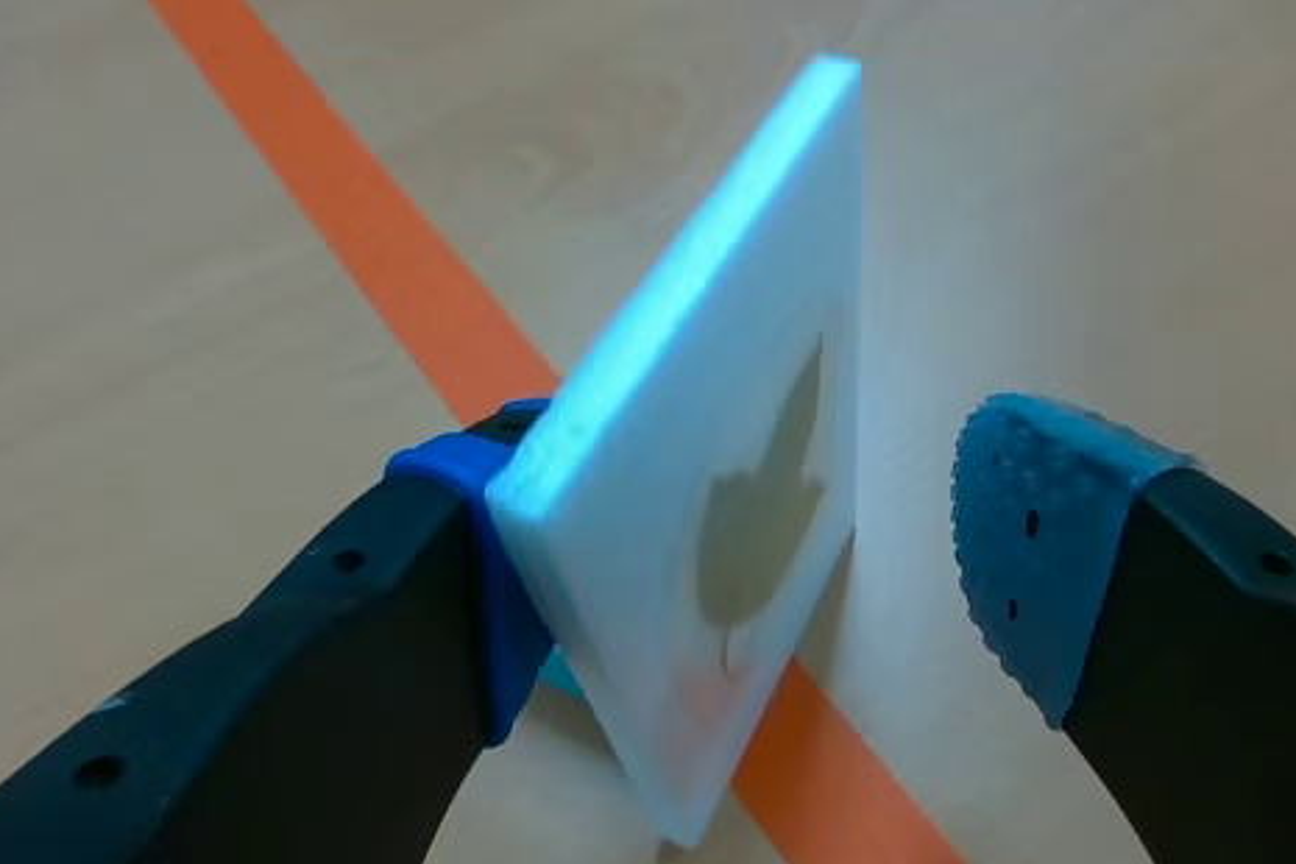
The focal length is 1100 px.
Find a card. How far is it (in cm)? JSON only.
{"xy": [726, 433], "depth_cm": 12.2}
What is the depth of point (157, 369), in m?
0.215
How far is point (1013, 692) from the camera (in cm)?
16.6
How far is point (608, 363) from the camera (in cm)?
10.1
